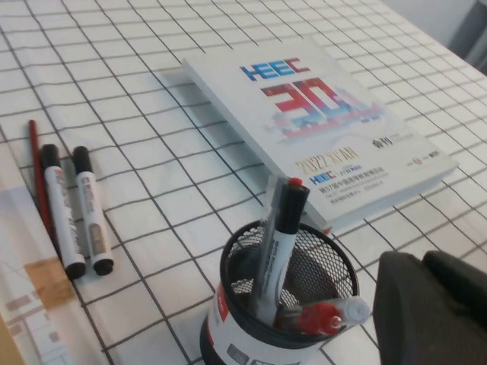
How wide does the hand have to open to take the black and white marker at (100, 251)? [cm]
1.6 cm.

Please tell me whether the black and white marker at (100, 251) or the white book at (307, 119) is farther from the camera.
The white book.

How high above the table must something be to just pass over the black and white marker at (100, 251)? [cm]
1.6 cm.

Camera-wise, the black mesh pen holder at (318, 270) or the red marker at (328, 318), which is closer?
The red marker.

